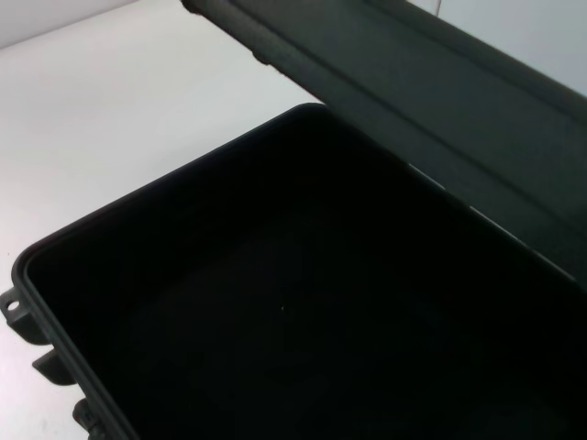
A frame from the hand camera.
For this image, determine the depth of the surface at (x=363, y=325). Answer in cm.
Around 36.3 cm
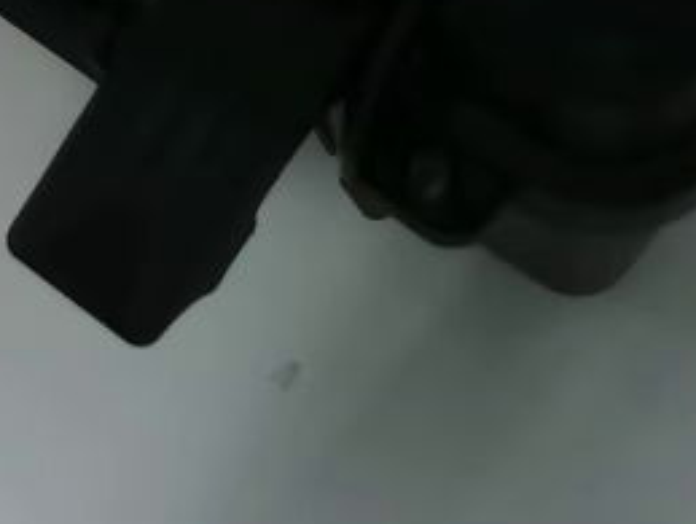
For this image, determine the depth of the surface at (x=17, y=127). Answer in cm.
Around 32.4 cm
